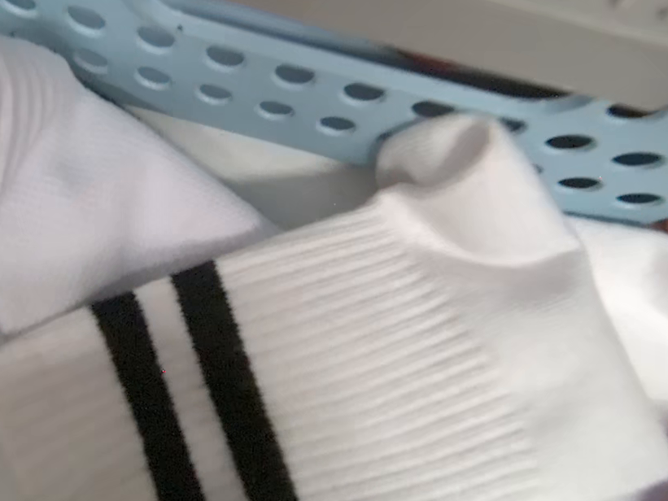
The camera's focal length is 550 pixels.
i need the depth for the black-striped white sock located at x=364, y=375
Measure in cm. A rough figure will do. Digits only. 12
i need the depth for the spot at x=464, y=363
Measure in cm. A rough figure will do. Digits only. 13
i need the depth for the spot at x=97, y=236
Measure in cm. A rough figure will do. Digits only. 10
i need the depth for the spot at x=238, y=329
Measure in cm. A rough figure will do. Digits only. 11
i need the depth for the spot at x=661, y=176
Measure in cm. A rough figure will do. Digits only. 14
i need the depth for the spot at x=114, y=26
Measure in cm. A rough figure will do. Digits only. 10
